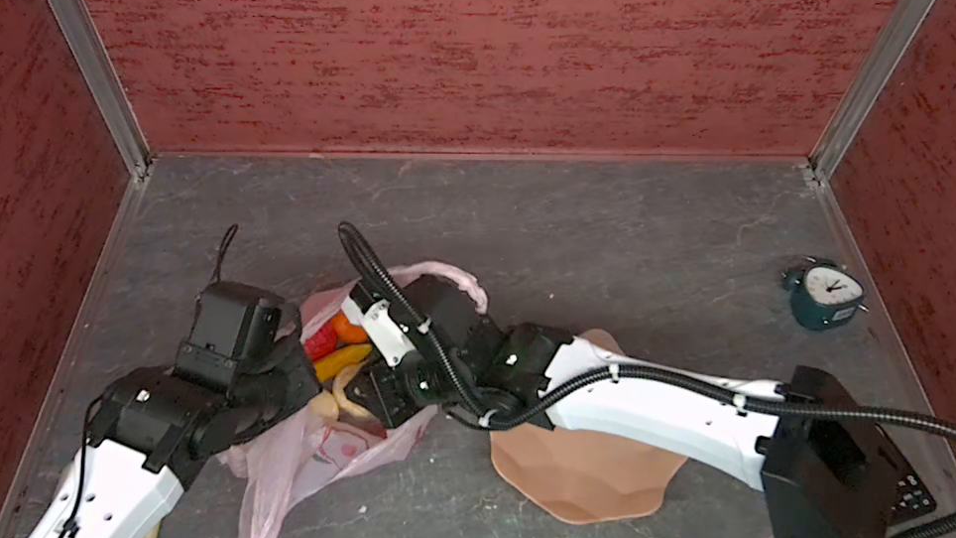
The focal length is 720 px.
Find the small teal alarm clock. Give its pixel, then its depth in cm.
(825, 295), 101.9 cm
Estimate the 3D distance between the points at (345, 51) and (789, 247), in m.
0.759
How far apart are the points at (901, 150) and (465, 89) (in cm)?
66.7
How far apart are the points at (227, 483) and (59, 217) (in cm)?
46.5
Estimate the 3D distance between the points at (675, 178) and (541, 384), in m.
0.746
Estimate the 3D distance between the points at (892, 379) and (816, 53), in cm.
49.8
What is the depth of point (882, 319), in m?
1.103
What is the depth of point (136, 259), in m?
1.111
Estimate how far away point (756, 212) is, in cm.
117.6
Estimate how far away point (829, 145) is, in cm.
123.4
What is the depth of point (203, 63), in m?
1.127
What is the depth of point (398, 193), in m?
1.199
